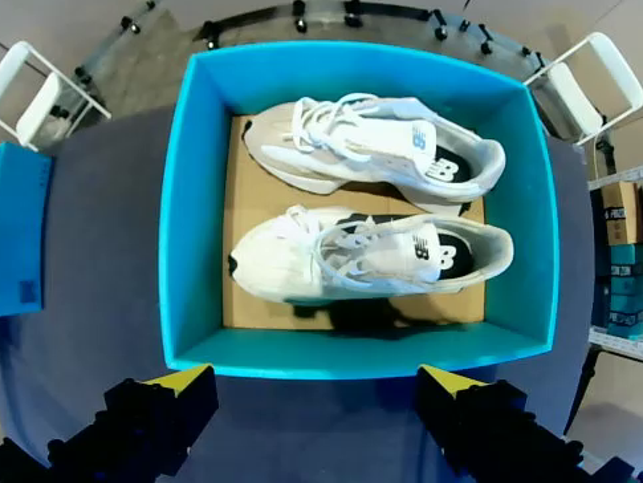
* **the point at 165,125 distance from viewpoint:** 35.2 centimetres
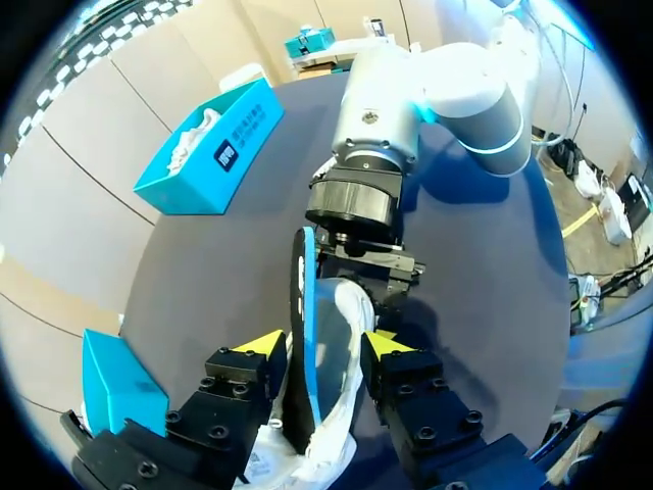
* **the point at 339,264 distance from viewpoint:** 29.1 centimetres
